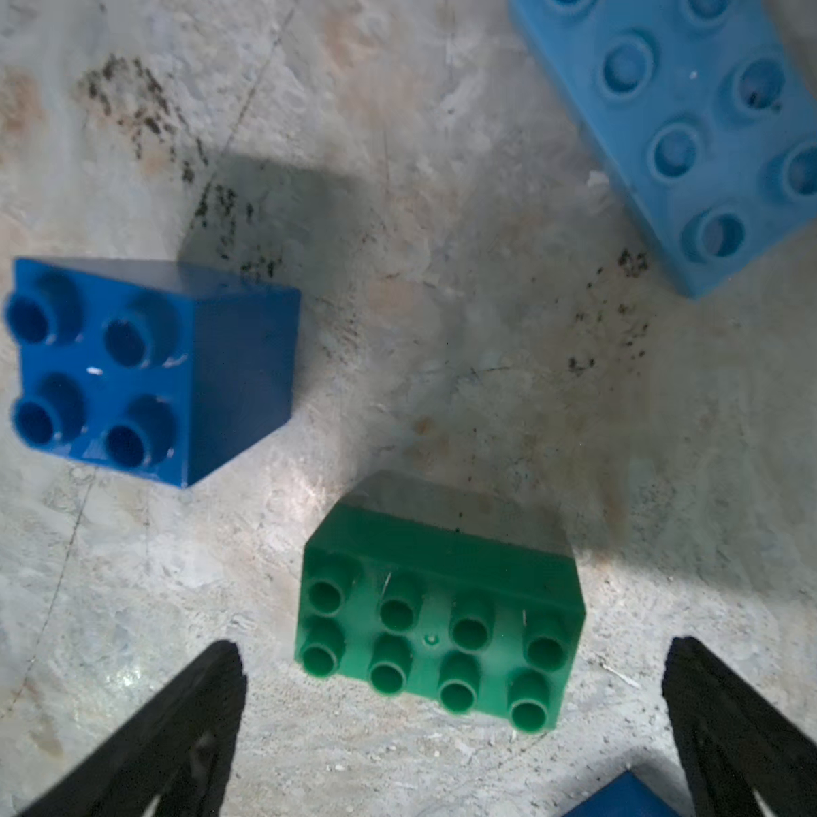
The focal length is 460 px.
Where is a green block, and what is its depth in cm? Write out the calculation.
Pixel: (436, 614)
Edges: (301, 585), (574, 651)
Apparent size = √((574 − 301)² + (651 − 585)²) = 281 px
Real size ≈ 6.0 cm
Depth = focal length × real size ÷ apparent size = 460 × 6.0 ÷ 281 = 9.8 cm
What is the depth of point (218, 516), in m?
0.13
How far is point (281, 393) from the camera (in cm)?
10.8
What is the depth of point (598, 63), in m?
0.08
